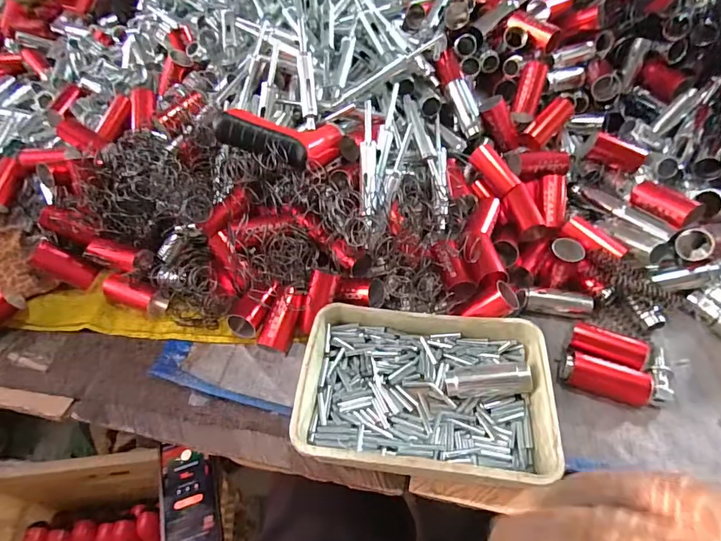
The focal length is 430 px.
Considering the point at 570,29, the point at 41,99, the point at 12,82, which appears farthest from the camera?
the point at 12,82

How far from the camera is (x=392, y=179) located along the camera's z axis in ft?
1.514

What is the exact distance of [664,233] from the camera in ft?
1.408

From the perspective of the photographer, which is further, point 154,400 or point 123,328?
point 123,328

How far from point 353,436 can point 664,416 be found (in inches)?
10.40

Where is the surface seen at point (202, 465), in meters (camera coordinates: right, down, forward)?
(-0.220, 0.272, 0.602)

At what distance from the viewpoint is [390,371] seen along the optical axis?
39.4cm

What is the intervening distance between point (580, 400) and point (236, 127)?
0.420 metres

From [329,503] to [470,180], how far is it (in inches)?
15.06

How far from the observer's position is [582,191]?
20.28 inches

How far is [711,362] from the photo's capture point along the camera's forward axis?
0.399 m

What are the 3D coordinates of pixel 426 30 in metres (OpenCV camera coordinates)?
(0.083, -0.301, 0.544)

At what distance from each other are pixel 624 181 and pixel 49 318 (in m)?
0.656

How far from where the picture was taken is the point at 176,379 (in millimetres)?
394

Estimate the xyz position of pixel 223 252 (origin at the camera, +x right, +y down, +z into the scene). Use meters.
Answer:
(-0.141, -0.018, 0.445)

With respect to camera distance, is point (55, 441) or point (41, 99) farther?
point (55, 441)

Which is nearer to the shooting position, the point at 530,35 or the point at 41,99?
the point at 530,35

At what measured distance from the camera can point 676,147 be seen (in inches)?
21.37

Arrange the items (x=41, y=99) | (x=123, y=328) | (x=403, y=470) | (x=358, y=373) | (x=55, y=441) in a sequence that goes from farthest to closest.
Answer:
1. (x=55, y=441)
2. (x=41, y=99)
3. (x=123, y=328)
4. (x=358, y=373)
5. (x=403, y=470)

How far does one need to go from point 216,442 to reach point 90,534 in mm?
534

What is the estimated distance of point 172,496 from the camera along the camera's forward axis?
58.3cm

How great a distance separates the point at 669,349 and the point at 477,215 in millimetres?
223

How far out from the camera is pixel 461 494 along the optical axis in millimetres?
337
